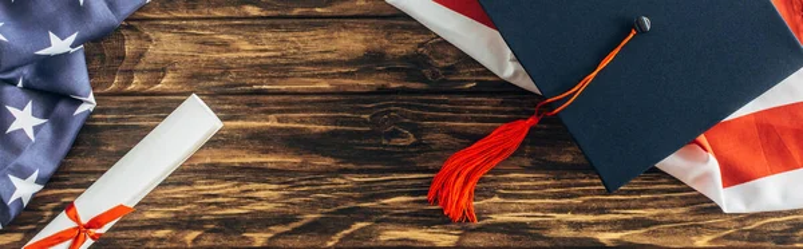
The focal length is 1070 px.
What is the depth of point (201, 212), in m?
1.07
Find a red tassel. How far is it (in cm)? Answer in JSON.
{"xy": [498, 150], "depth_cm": 104.6}
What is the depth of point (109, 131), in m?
1.08
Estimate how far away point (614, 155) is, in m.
0.97
